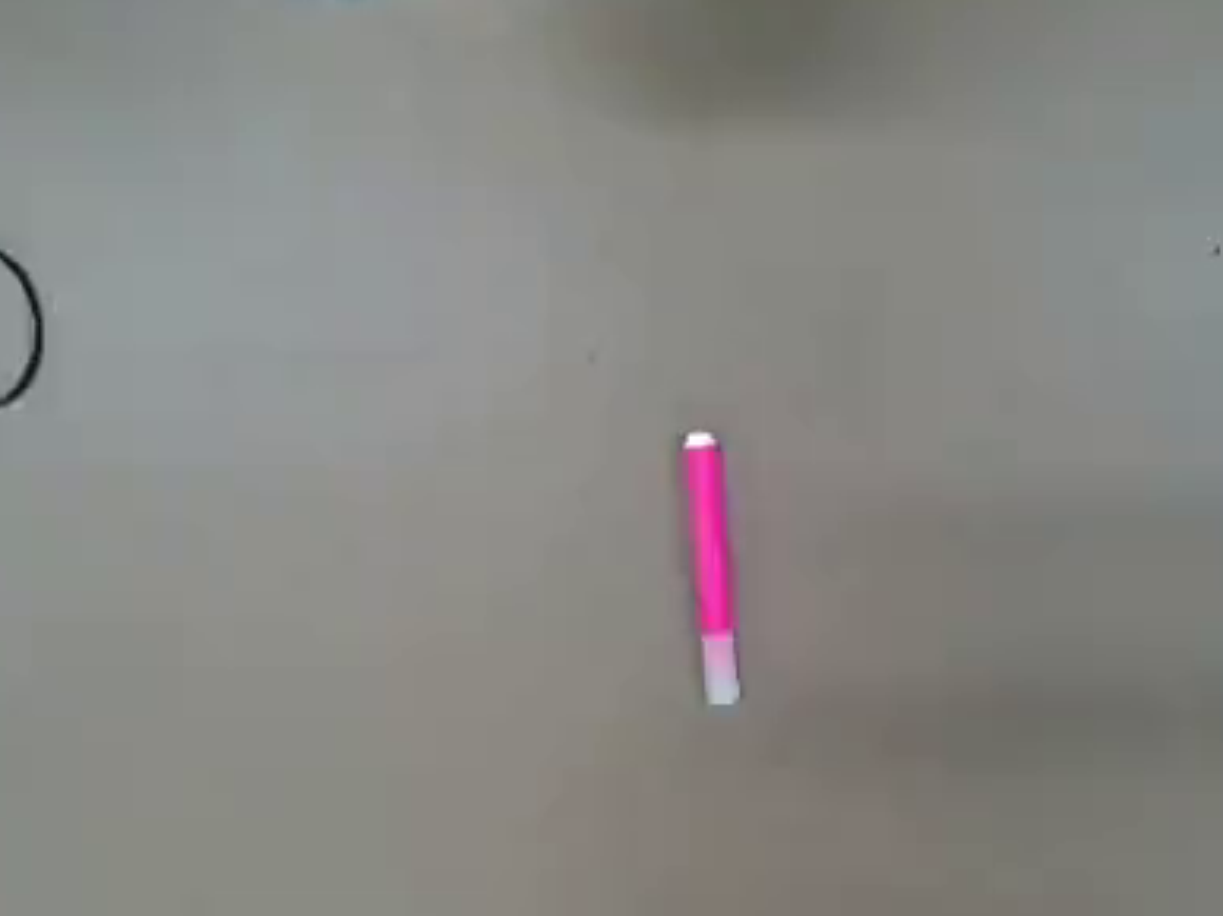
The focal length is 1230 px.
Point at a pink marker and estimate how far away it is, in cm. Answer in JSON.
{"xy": [706, 456], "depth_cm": 58.4}
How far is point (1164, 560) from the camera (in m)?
0.602
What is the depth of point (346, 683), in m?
0.616
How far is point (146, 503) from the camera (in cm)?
59.9
